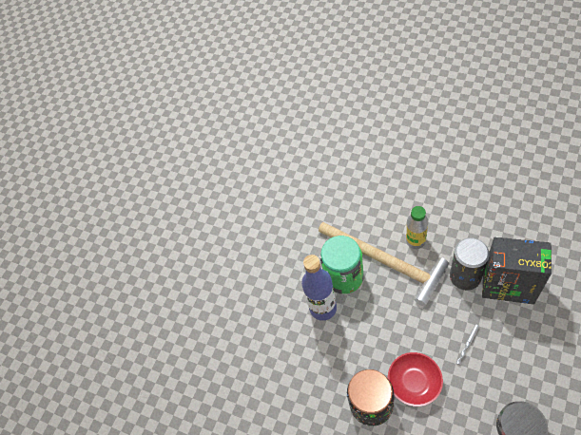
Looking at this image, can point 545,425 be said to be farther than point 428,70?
No

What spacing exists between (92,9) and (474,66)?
48.11 inches

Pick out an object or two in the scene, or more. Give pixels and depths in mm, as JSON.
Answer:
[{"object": "box", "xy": [516, 270], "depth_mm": 1124}, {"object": "jar", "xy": [342, 263], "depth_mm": 1212}, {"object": "bottle", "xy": [416, 228], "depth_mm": 1262}, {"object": "can", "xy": [469, 263], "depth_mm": 1176}]

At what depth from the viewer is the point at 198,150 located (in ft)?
5.15

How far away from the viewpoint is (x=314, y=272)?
1.11 metres

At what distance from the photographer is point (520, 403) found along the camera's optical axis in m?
1.12

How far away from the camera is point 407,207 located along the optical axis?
1397mm

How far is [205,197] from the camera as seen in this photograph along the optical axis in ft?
4.90

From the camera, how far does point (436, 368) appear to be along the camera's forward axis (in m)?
1.18

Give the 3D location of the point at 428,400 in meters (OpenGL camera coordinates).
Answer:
(0.266, -0.354, -1.158)

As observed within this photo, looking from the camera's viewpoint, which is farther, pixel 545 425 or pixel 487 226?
pixel 487 226

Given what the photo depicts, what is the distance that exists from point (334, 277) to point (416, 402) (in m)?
0.29

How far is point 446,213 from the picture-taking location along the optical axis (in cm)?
137.5

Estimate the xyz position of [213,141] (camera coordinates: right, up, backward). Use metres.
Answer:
(-0.206, 0.205, -1.580)

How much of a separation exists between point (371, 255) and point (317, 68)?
608mm

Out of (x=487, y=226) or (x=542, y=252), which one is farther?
(x=487, y=226)

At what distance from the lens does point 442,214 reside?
54.14 inches

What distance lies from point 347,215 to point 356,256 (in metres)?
0.21
